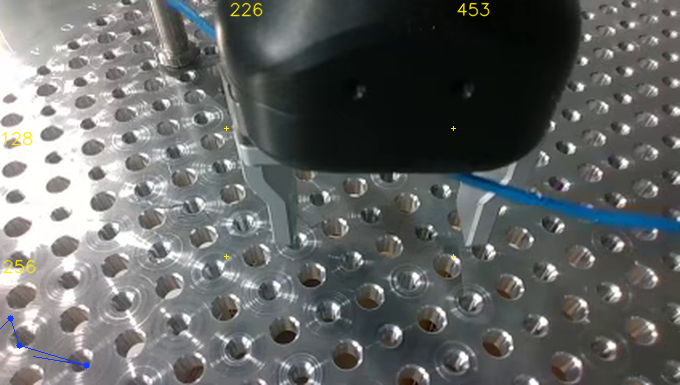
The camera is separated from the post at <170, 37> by 20.8 centimetres.
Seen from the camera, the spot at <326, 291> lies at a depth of 15.5 centimetres.
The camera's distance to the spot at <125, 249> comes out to 16.3 centimetres.
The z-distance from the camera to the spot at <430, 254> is 16.4 centimetres.
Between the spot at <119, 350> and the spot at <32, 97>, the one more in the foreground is the spot at <119, 350>.
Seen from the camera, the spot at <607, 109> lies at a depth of 20.9 centimetres.
